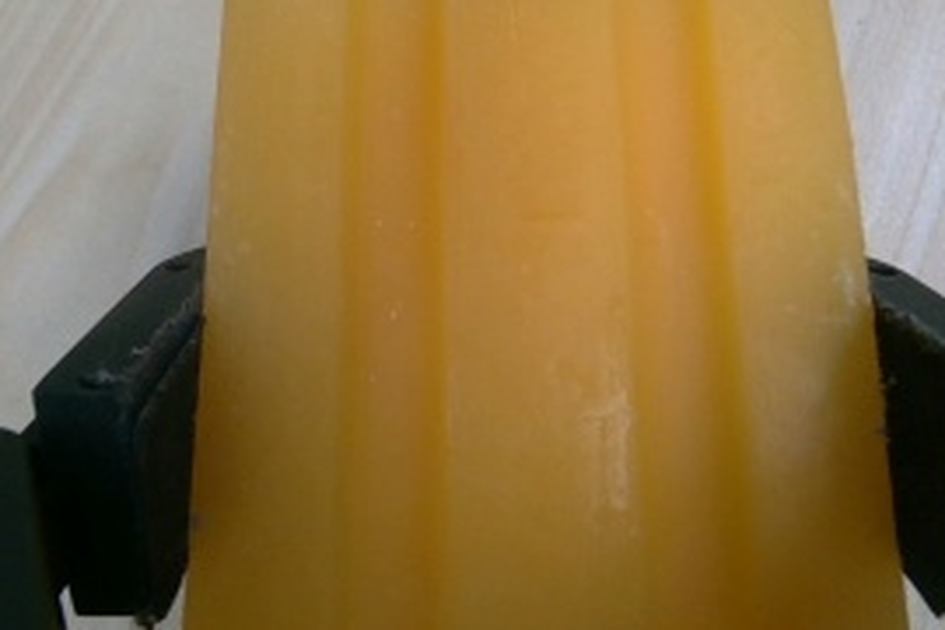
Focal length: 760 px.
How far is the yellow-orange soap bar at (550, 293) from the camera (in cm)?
7.7
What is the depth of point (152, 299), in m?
0.080
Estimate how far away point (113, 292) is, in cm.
16.3
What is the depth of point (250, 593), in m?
0.072
